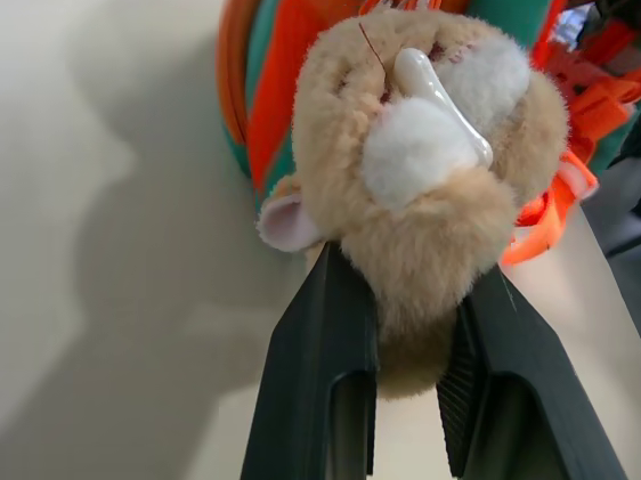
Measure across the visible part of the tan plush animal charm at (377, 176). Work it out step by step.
Real size ≈ 4.0 cm
Endpoints: (293, 129), (504, 248)
Size in the image = √((504 - 293)² + (248 - 129)²) = 242 px
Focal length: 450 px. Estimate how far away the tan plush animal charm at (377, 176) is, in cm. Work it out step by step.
Distance from the camera = focal length · real size / size in the image = 450 · 4.0 / 242 = 7.4 cm
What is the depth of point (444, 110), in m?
0.075
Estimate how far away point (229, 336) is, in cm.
15.0
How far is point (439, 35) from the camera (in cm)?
8.2
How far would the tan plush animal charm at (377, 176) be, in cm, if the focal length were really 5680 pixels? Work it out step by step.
Distance from the camera = focal length · real size / size in the image = 5680 · 4.0 / 242 = 93.9 cm
